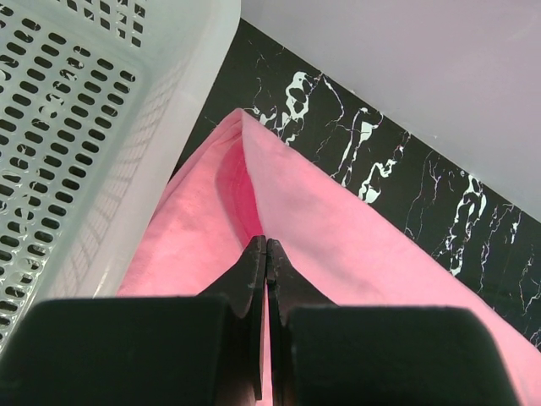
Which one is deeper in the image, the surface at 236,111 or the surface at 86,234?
The surface at 236,111.
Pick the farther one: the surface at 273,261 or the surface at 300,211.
The surface at 300,211.
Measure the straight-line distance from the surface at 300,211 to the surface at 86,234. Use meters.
0.164 meters.
